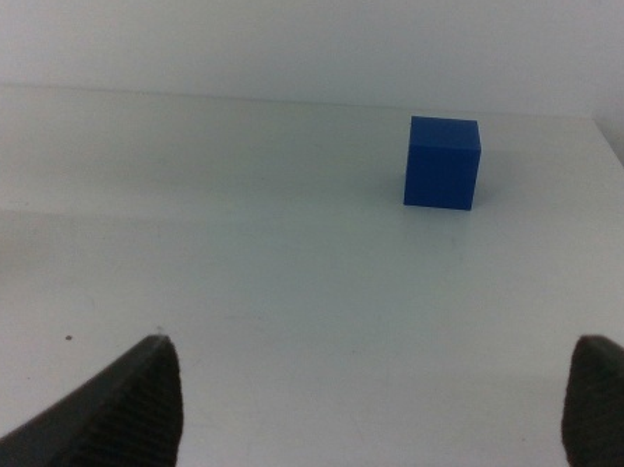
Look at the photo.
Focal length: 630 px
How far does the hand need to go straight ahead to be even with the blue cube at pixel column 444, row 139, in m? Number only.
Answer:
0.341
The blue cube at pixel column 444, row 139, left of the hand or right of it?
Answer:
right
